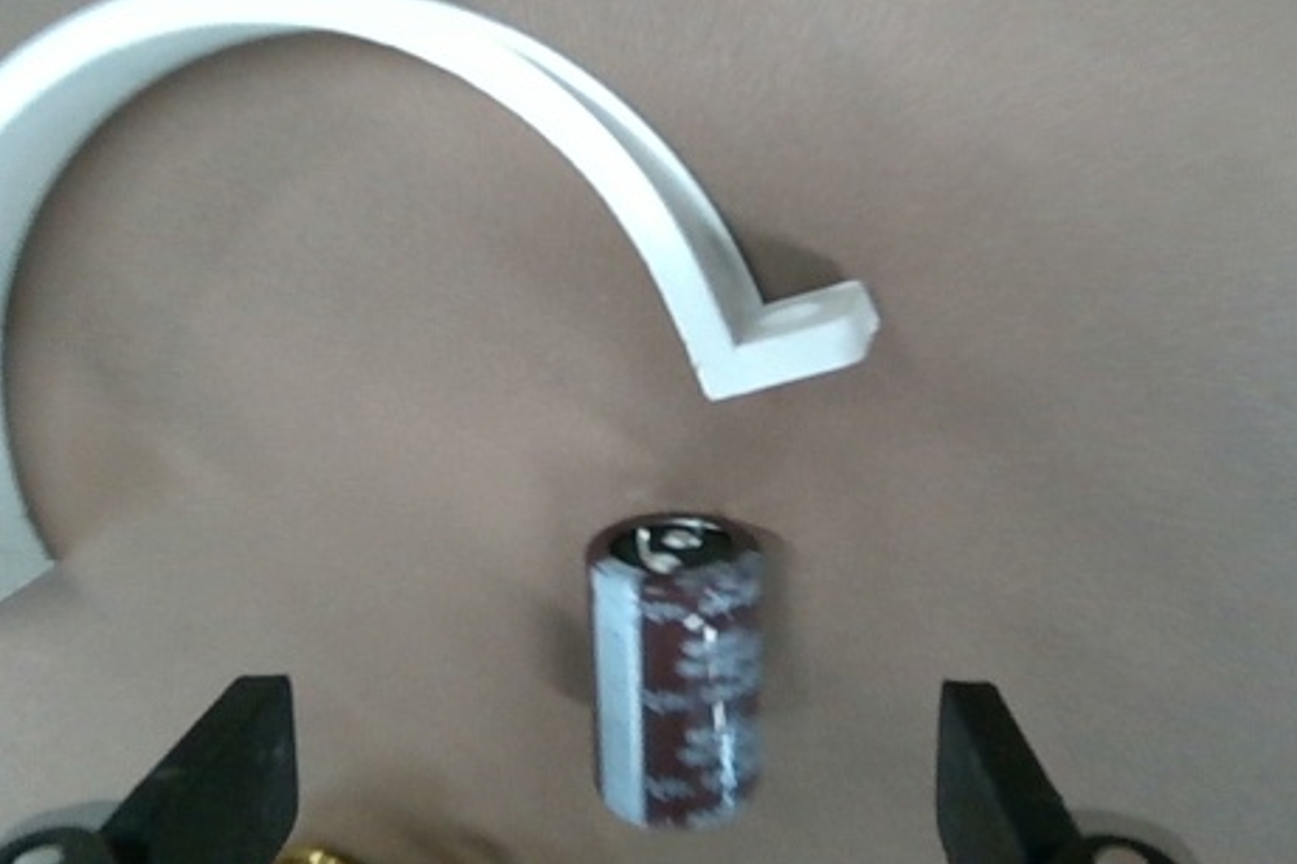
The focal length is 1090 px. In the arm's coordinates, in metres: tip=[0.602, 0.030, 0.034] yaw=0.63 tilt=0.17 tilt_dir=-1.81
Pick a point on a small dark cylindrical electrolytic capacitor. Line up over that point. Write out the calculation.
Small dark cylindrical electrolytic capacitor: at (679, 671)
Where the gripper would land: (633, 686)
Gap right in the picture: about 0.007 m
Gap up in the picture: about 0.003 m
Picture right, in the arm's axes = (cos(yaw), sin(yaw)) = (cos(0.63), sin(0.63)) = (0.808, 0.589)
Picture up, in the arm's axes = (-sin(yaw), cos(yaw)) = (-0.589, 0.808)
Move = gap right * picture right + gap up * picture up = 0.007 * (0.808, 0.589) + 0.003 * (-0.589, 0.808) = (0.004, 0.007) m
Goal = tip + move = (0.602, 0.030) + (0.004, 0.007) = (0.606, 0.037) m
Length of the move = sqrt(0.004^2 + 0.007^2) = 0.008 m
Lined up to begin with (within 0.02 m)? 0.008 < 0.02, so yes
